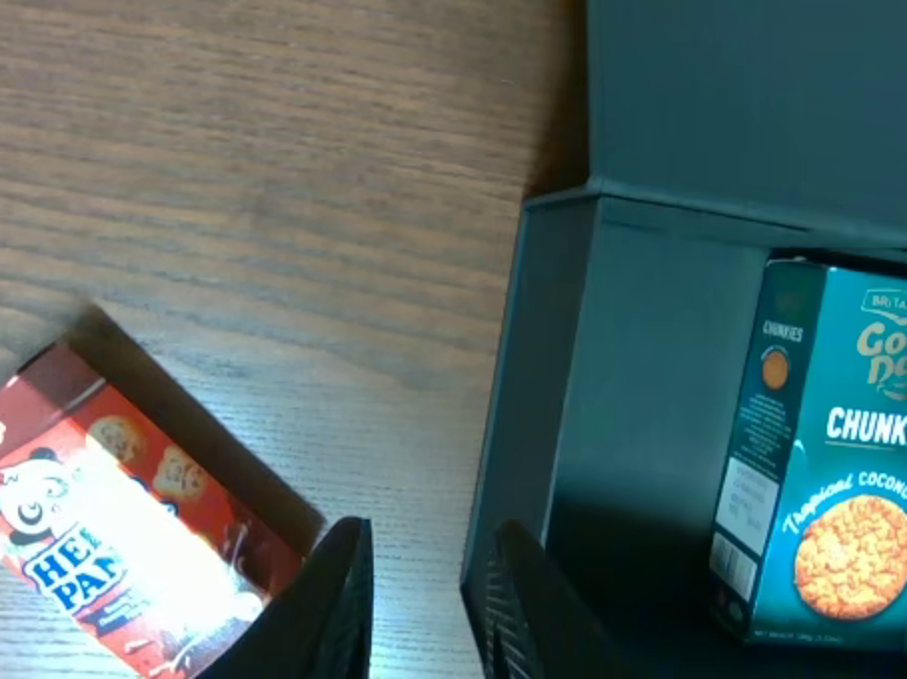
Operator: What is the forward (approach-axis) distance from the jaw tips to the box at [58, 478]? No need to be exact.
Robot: 115 mm
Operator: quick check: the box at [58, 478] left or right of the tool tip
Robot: left
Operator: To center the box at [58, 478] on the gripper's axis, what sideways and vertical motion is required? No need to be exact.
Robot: left: 133 mm, down: 83 mm
